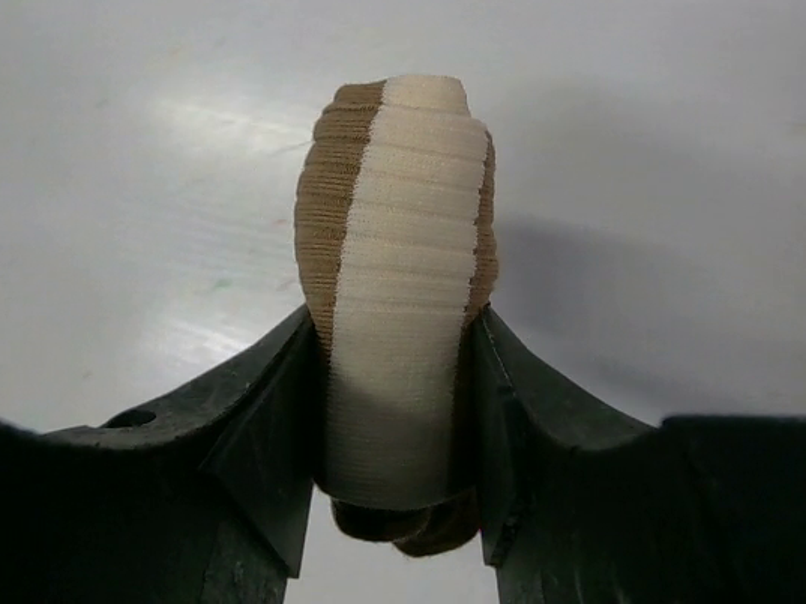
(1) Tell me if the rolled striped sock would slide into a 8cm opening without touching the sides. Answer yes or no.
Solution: Yes.
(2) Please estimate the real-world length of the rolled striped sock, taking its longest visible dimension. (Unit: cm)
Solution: 8.8
